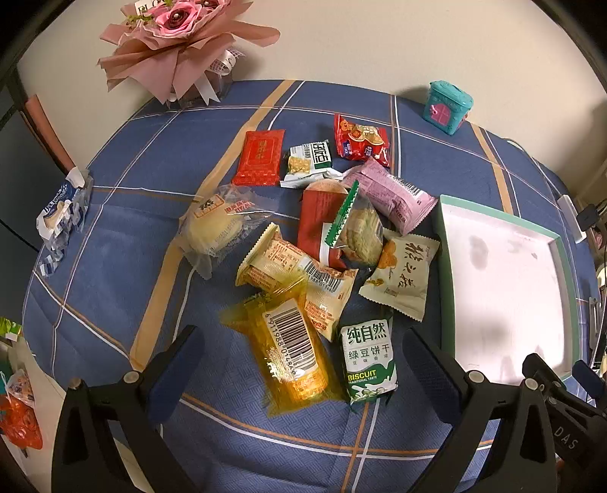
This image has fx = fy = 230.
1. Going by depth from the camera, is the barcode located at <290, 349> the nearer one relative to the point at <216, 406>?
Yes
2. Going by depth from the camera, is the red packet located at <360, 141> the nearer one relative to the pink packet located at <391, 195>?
No
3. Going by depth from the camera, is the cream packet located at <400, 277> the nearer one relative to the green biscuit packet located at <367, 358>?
No
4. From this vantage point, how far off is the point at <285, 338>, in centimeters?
14.4 cm
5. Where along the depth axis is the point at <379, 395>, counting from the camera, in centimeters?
15.8 cm
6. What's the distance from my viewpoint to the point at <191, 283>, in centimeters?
21.8 cm
